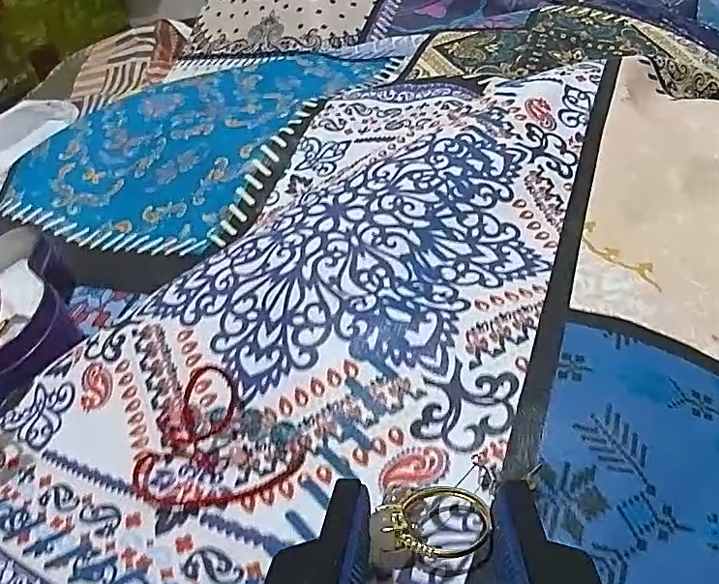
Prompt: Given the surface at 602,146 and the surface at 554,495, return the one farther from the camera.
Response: the surface at 602,146

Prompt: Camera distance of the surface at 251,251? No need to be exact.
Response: around 0.20 metres

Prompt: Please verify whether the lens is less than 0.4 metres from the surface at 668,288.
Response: yes

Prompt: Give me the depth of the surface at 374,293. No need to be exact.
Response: around 0.18 metres

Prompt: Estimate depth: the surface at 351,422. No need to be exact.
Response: around 0.15 metres

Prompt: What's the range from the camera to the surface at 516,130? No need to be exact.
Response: around 0.22 metres

